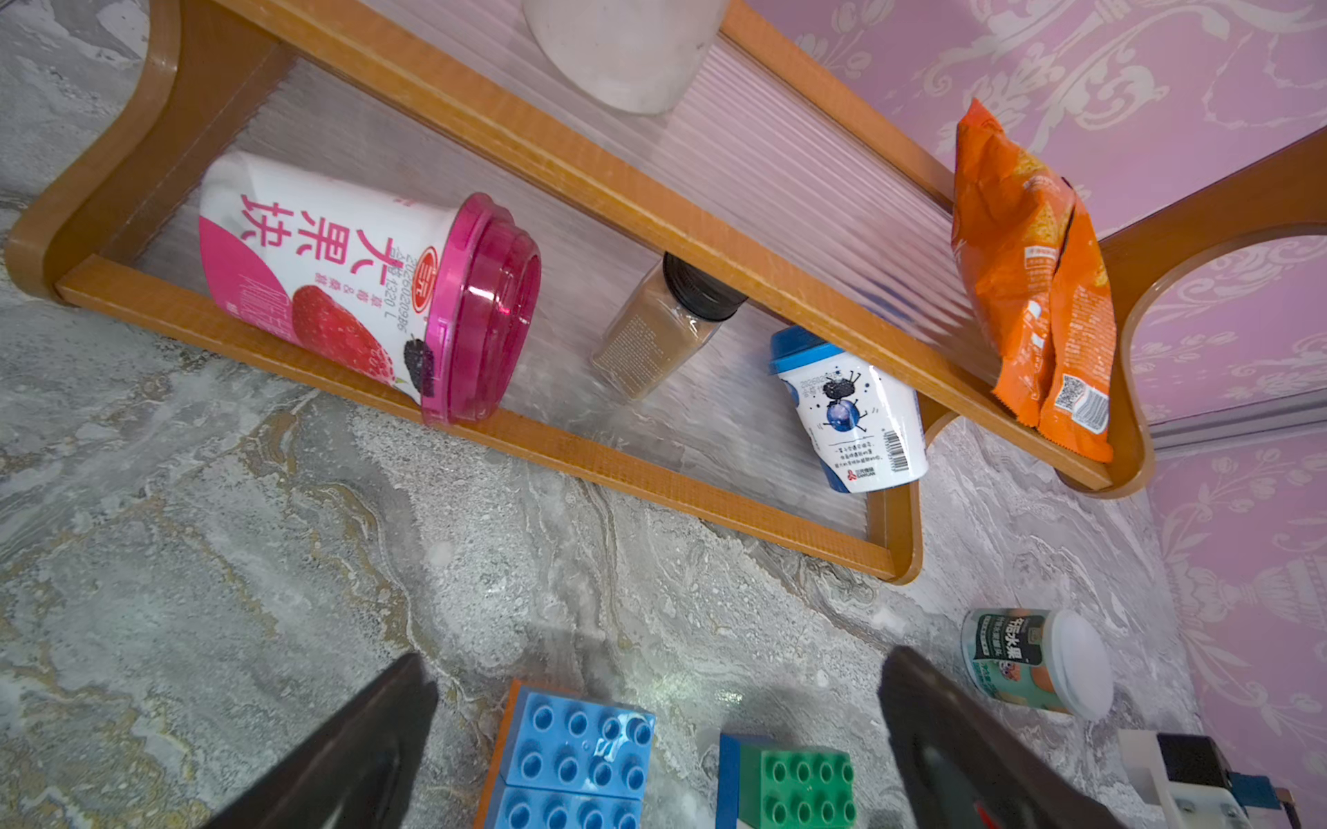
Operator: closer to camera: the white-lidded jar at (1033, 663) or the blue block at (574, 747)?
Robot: blue block
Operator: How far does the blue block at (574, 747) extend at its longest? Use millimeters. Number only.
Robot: 65
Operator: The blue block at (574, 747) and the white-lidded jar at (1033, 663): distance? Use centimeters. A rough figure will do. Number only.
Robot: 34
